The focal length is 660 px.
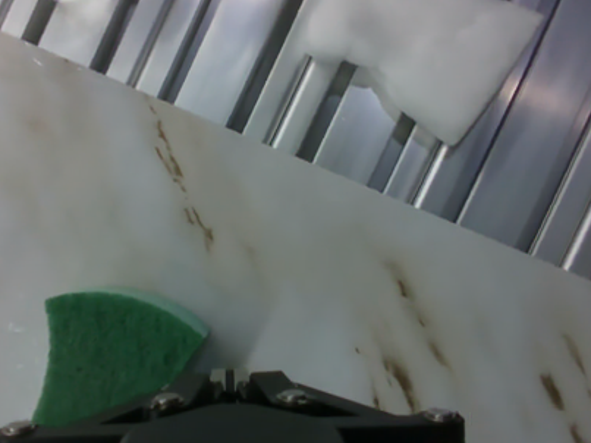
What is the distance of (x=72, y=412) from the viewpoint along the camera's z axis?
1.031 feet

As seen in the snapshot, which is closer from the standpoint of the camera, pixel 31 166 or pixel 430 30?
pixel 430 30

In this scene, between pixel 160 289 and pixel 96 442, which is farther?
pixel 160 289

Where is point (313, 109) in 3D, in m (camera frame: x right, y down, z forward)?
(0.009, -0.059, 0.345)

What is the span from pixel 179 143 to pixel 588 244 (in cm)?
21.4

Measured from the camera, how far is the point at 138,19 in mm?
344

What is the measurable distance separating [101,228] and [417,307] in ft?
0.553

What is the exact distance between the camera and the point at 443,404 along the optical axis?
346mm

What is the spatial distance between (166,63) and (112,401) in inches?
6.82

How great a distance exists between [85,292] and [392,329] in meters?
0.155

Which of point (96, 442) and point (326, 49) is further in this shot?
point (326, 49)

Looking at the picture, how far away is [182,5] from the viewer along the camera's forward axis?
0.344 meters

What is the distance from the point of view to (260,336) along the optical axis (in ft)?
1.131

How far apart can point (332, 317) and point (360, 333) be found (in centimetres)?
1.6

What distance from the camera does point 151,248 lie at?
344 millimetres

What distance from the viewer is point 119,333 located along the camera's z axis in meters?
0.315

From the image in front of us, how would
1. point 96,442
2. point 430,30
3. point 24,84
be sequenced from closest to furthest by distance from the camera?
point 96,442
point 430,30
point 24,84

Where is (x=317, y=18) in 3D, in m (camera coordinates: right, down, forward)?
(0.011, -0.100, 0.326)

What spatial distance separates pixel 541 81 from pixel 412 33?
0.076 m

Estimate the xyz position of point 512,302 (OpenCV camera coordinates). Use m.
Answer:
(0.108, 0.041, 0.345)

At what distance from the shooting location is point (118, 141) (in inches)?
13.49

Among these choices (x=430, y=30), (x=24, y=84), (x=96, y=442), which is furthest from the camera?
(x=24, y=84)

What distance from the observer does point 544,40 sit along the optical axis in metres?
0.346
